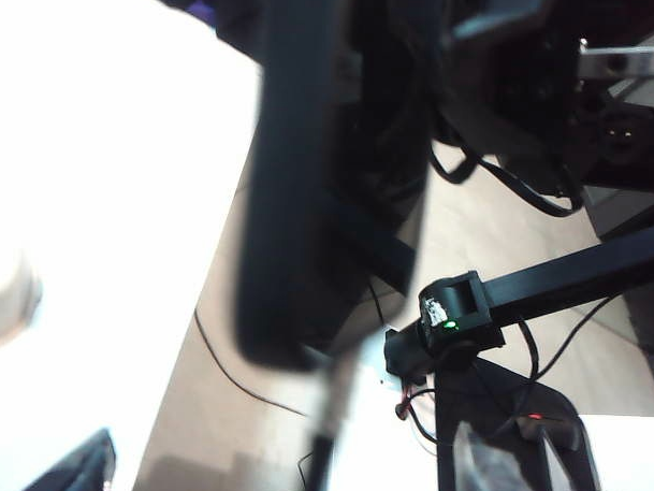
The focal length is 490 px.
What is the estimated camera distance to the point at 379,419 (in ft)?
1.719

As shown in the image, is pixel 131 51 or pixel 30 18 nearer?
pixel 30 18

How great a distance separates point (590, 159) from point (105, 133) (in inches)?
18.07

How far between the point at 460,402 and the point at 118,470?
0.377 metres

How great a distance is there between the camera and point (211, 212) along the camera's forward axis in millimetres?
545

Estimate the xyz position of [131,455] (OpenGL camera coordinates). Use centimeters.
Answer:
(-14.6, -15.7, -36.7)

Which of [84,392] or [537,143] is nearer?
[537,143]

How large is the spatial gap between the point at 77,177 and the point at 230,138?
214 mm

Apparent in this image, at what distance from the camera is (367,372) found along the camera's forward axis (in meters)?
0.553

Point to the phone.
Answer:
(322, 173)

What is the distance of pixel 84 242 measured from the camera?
17.24 inches

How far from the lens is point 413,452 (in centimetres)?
52.7

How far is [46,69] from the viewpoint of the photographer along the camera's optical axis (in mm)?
523

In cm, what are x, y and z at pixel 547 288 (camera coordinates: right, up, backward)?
(20.8, -4.1, -46.1)

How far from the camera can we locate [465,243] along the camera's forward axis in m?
2.307

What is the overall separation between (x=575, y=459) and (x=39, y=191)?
716mm

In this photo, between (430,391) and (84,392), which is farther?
(430,391)

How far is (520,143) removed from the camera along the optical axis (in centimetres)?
17.1
